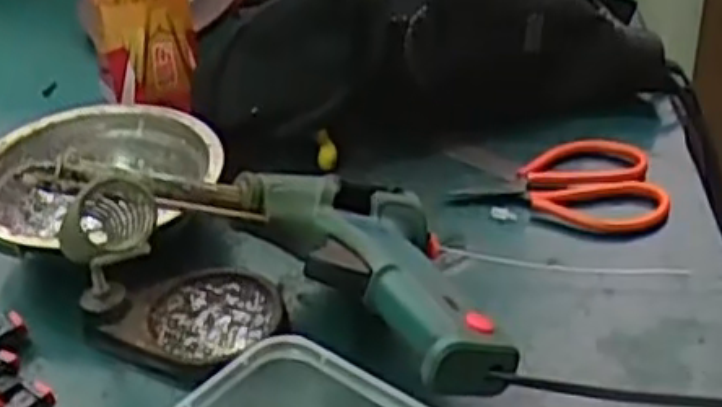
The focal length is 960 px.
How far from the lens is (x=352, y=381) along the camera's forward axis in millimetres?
381

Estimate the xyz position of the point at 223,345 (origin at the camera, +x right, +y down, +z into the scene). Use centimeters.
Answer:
(-6.2, 6.4, 44.2)

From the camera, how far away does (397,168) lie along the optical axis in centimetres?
54.9

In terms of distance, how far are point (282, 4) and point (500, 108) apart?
0.143 m

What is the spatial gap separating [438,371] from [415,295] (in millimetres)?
39

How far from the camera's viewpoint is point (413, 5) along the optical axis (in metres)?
0.538

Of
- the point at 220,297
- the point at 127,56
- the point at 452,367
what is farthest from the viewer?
the point at 127,56

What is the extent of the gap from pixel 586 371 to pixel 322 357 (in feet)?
0.389

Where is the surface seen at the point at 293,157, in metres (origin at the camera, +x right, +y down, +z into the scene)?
(-0.037, -0.026, 0.536)

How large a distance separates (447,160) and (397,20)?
0.085 m

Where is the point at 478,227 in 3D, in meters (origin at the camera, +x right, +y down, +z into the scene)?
(0.061, 0.012, 0.499)

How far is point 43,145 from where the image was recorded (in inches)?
21.04

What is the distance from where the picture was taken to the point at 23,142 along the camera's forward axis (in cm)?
52.5

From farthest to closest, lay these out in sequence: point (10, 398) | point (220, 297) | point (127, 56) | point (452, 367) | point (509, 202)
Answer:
point (127, 56) > point (509, 202) > point (220, 297) > point (10, 398) > point (452, 367)

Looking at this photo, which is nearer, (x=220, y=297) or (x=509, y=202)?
(x=220, y=297)

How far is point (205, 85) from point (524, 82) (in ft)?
0.615

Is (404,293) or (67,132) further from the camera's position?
(67,132)

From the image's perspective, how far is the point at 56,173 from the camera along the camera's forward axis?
1.303 ft

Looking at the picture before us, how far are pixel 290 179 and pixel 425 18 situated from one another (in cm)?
15.2

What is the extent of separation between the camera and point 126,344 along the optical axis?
44.2cm

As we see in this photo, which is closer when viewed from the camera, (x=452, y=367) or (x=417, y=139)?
(x=452, y=367)

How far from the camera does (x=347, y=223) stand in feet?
1.427

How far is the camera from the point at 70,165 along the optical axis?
407 millimetres
